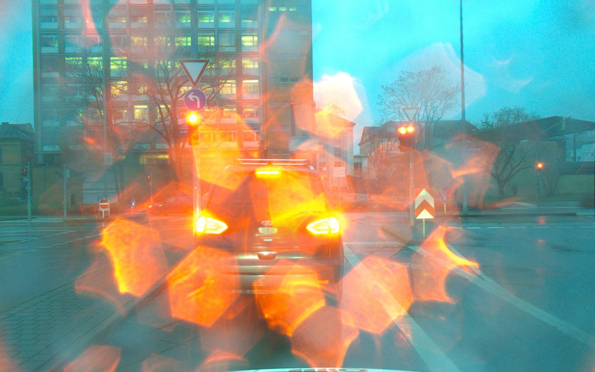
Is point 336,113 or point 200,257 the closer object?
point 200,257

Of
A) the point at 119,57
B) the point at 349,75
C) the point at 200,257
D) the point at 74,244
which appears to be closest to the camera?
the point at 200,257

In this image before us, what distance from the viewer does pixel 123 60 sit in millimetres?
12765

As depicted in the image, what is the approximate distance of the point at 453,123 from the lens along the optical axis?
42.9 feet

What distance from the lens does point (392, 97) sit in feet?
43.7

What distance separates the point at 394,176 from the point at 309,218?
822 cm

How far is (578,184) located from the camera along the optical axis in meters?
56.0

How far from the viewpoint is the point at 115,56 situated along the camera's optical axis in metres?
12.7

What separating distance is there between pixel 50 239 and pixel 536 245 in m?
25.2

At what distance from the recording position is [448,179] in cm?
1313

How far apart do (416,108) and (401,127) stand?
130 inches

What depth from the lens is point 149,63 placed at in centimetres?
1300

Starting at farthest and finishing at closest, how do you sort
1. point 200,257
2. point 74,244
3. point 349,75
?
point 74,244 > point 349,75 > point 200,257

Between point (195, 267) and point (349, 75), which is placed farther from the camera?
point (349, 75)

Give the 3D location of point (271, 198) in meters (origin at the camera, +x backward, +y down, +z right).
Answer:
(-5.50, 0.17, -0.35)

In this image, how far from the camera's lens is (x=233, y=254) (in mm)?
5497

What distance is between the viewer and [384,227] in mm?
13403

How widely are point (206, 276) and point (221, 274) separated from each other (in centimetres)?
16

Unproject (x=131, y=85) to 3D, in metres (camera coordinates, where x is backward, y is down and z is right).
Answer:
(-12.85, -2.38, -4.39)

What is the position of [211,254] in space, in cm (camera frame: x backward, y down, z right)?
(-551, 75, -100)

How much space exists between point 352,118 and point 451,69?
3439 mm

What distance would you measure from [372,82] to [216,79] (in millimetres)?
5563

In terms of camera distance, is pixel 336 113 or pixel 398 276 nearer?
pixel 398 276
